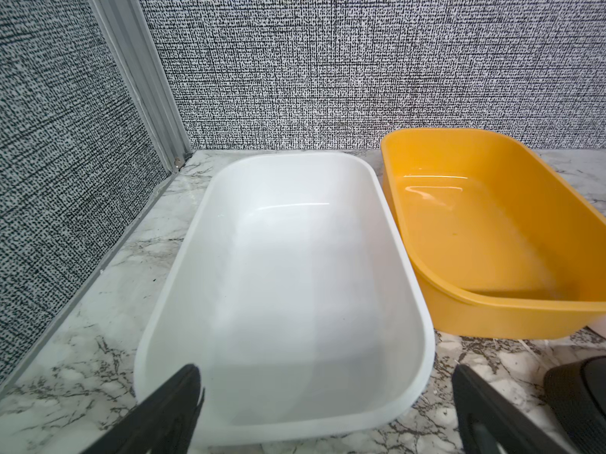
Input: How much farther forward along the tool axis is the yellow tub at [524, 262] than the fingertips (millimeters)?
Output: 144
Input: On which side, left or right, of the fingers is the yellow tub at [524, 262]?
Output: right
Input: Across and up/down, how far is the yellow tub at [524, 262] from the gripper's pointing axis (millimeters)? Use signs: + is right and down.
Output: [197, 48]
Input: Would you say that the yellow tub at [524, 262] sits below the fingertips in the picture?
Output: no
